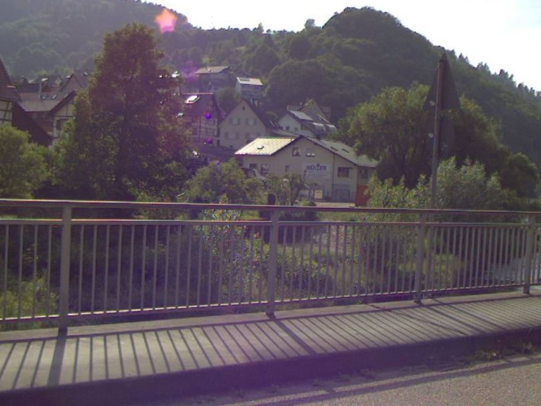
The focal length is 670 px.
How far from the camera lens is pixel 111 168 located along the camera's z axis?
1514 inches

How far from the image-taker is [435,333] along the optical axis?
709cm

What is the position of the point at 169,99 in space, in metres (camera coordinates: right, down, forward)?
(-6.38, -6.19, 41.45)

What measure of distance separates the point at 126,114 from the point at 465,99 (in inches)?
2008

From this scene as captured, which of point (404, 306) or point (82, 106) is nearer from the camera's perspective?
point (404, 306)

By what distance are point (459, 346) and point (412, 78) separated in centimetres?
7588

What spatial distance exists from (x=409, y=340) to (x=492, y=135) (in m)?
75.1

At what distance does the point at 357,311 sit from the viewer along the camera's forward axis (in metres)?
7.97

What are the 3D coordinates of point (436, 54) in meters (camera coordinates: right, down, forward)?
(2.23, -1.94, 9.22)

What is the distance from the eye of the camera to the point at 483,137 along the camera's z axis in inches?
2989

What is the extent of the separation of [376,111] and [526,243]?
68.0 metres

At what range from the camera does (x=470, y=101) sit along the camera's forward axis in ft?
248

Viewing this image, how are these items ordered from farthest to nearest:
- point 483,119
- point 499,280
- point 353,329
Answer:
point 483,119
point 499,280
point 353,329

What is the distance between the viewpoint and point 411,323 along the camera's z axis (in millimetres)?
7372

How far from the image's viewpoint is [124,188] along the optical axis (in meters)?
41.4

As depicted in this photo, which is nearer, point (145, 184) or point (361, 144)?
point (145, 184)

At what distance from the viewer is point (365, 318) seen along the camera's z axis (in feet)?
25.0

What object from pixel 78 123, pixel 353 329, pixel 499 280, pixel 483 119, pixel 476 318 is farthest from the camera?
pixel 483 119

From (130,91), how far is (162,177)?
5305 millimetres

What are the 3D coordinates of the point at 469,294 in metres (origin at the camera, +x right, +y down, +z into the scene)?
(2.82, 1.25, 9.70)

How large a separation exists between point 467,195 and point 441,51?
51.2 meters

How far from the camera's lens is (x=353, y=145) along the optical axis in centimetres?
7910

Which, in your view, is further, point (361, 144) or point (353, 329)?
point (361, 144)
